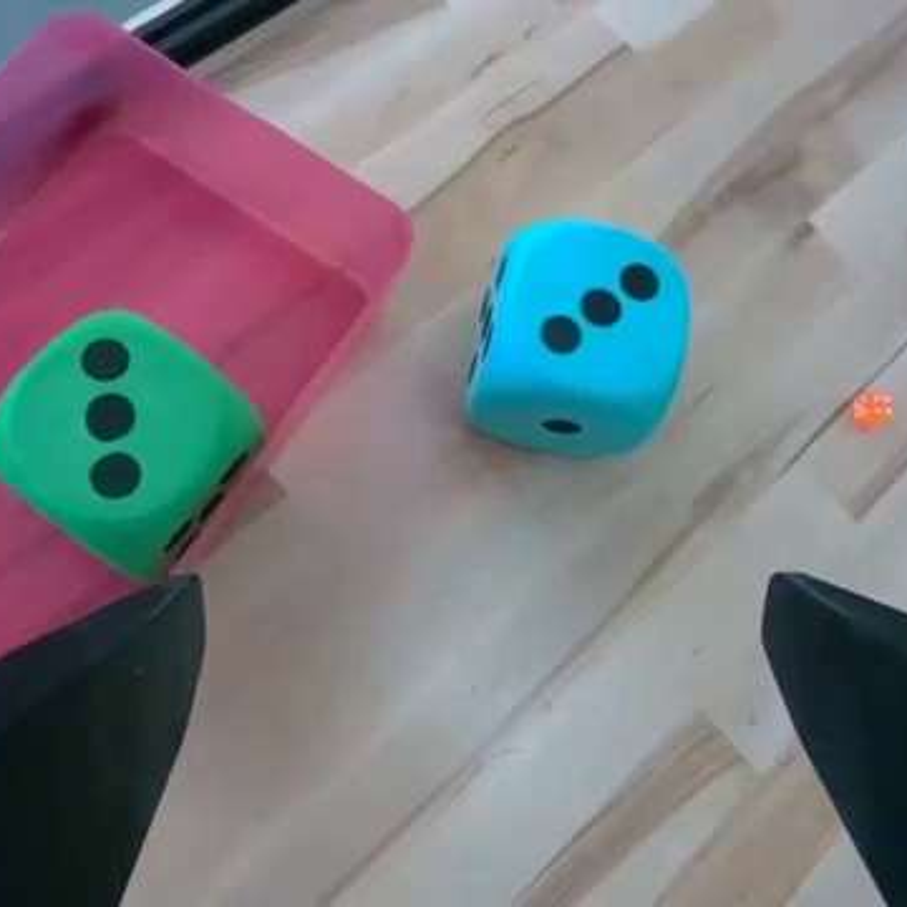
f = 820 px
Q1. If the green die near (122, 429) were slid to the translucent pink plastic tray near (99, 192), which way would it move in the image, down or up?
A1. up

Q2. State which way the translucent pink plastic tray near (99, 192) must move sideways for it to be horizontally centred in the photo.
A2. right

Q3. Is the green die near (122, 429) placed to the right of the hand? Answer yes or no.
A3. No

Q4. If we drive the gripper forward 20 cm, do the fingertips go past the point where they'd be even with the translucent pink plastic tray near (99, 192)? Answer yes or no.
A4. No

